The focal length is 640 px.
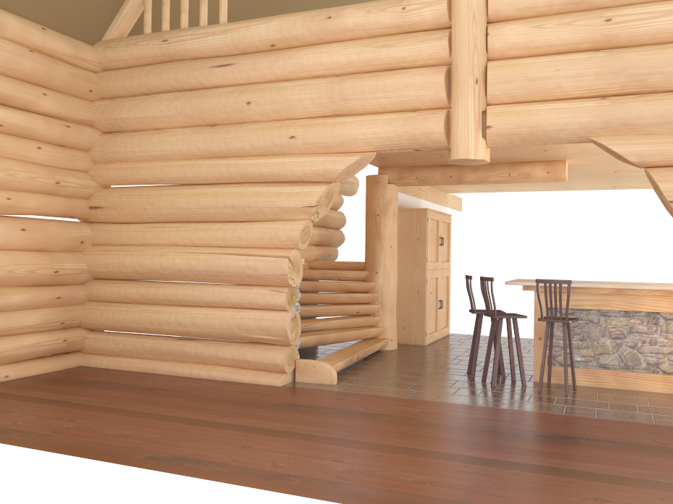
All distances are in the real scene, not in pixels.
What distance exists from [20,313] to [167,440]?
3.67 metres

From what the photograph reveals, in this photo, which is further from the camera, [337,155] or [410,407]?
[337,155]

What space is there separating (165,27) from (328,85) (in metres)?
2.71

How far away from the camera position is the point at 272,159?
7773mm

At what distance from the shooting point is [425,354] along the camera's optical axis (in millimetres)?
10213

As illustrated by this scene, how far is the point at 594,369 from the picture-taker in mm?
7847

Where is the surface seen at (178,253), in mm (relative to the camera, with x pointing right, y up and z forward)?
(-2001, -22, 8181)

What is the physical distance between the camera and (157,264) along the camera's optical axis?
824 centimetres

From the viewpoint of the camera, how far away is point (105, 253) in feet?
28.5

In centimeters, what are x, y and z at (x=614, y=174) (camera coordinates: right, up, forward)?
(486, 135, 1119)

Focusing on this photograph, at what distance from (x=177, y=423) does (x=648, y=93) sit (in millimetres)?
5506

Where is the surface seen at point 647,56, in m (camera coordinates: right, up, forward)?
(2.98, 1.88, 6.12)

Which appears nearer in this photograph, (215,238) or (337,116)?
(337,116)

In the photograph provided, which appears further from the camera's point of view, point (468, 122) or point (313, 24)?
point (313, 24)

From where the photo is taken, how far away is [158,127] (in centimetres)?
855

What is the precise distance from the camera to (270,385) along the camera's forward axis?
7.64m

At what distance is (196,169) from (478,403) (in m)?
4.45

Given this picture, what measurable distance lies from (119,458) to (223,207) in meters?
3.83

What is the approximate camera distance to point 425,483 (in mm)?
4437

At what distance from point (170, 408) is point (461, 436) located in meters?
2.89

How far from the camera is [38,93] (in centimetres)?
797

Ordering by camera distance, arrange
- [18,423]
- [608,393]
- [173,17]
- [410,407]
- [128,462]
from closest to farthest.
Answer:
[128,462]
[18,423]
[410,407]
[608,393]
[173,17]

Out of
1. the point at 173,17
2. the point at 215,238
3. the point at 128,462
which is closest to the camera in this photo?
the point at 128,462
